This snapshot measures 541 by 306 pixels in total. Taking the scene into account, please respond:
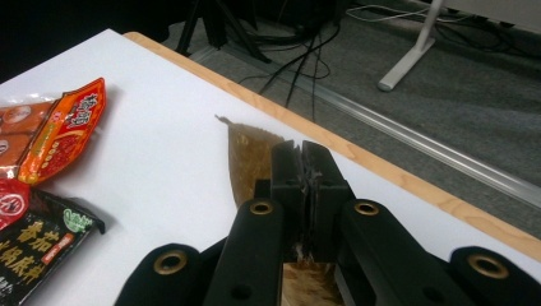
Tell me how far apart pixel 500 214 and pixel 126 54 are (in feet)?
3.95

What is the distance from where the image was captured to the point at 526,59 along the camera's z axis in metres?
1.39

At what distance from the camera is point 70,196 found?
0.34 metres

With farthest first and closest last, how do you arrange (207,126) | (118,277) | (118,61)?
1. (118,61)
2. (207,126)
3. (118,277)

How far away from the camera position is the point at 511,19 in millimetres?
1151

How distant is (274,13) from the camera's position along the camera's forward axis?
1.45 meters

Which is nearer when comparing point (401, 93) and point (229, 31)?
point (401, 93)

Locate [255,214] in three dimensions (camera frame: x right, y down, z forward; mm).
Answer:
(-3, 16, 70)

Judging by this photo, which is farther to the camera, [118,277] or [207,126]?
[207,126]

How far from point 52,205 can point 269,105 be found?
0.31m

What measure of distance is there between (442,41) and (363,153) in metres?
1.55

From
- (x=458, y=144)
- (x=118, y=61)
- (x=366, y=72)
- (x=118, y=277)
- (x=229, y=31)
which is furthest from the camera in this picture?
(x=229, y=31)

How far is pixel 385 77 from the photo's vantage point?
1.34 m

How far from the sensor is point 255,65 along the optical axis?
151.6cm

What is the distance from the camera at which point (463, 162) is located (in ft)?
3.50

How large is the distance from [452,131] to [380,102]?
12.49 inches

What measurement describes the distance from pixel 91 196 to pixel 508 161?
1.34m

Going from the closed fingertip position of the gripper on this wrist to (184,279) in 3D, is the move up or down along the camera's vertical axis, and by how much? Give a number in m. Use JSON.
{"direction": "down", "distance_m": 0.018}

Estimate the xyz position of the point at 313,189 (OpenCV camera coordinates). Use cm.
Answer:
(1.3, 1.1, 8.1)

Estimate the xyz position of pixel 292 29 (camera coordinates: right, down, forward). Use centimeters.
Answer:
(13.7, -72.9, 164.3)

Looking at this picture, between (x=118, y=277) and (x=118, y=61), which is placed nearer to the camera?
(x=118, y=277)

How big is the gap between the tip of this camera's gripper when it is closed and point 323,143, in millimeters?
272

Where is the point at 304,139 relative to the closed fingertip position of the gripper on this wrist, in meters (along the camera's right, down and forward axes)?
(0.037, -0.024, 0.260)

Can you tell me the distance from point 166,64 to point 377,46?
1.38 m

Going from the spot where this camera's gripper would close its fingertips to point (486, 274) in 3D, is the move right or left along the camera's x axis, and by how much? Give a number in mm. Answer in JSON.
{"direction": "right", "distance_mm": 33}

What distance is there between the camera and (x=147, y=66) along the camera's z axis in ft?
1.62

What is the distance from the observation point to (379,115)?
1237mm
